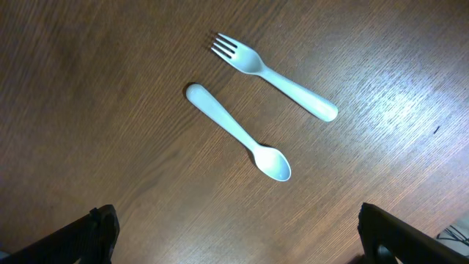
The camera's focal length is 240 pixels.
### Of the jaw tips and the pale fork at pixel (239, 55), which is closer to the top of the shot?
the pale fork at pixel (239, 55)

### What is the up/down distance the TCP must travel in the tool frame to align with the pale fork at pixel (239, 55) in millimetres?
up: 40

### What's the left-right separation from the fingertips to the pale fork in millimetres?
right: 7

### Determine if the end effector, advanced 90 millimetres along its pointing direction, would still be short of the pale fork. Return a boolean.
true

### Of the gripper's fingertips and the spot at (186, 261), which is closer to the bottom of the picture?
the spot at (186, 261)

